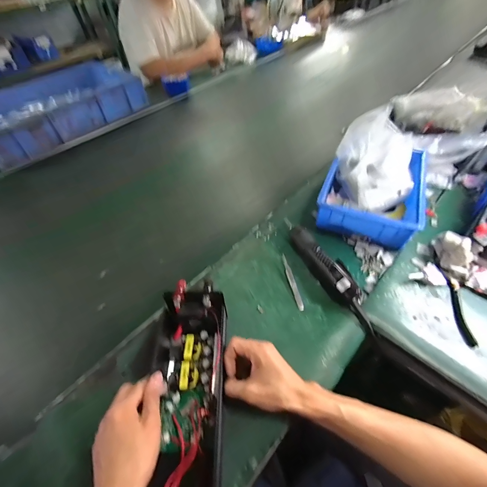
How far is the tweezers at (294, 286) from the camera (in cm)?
51.2
